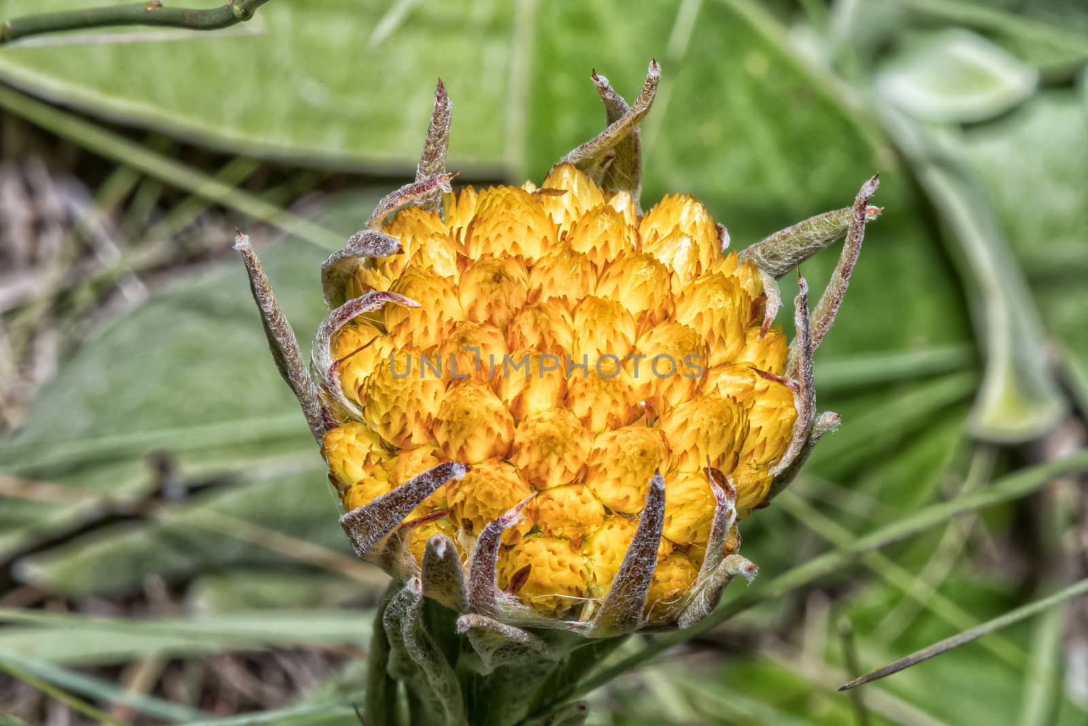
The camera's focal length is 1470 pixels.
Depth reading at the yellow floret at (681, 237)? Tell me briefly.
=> Somewhere near 11.1 cm.
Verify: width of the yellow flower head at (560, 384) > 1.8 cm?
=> Yes
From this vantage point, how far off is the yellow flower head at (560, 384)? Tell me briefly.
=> Roughly 10.3 cm.
